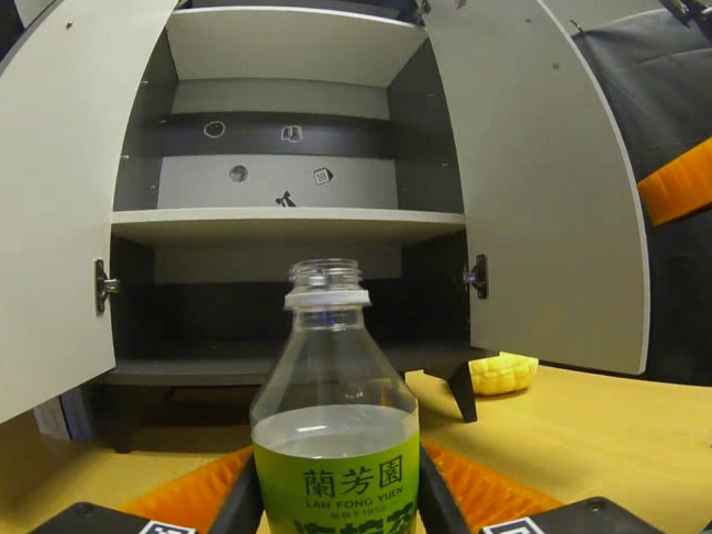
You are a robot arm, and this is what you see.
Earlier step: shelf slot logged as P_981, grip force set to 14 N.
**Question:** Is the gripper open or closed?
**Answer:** The gripper is closed around the bottle.

**Question:** Measure how much further back the surface at (607, 114) is relative to the surface at (333, 378). (Unit: cm) Tell me briefly.
**Answer:** About 13.0 cm.

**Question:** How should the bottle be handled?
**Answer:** Keep upright; it's uncapped.

**Question:** What distance separates the bottle at (336, 476) from the camera? (Unit: cm) Tell me briefly.
**Answer:** Somewhere near 8.8 cm.

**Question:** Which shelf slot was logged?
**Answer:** Slot P_981

**Question:** In three-dimensional space, how far apart are the surface at (441, 459) and the bottle at (336, 476)? (Unit: cm) Tell me briefly.
**Answer:** roughly 5.2 cm

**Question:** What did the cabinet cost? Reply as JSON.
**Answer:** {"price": null, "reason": "can't tell from the photo"}

